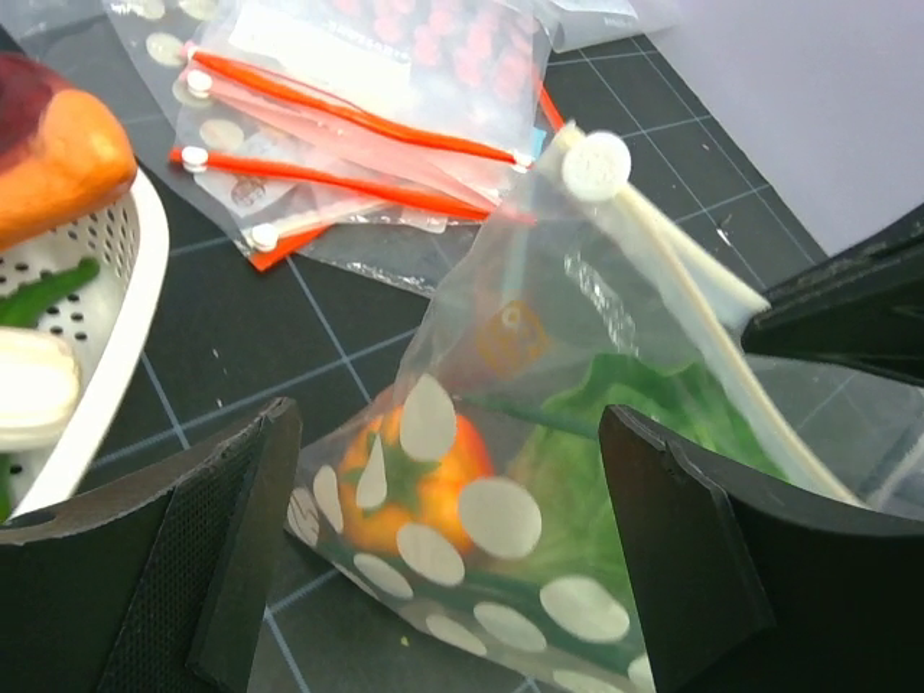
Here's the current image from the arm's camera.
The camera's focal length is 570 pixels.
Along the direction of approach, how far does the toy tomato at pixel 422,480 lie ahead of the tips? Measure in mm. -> ~12 mm
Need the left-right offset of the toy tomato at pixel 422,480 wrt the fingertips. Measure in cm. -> 1.1 cm left
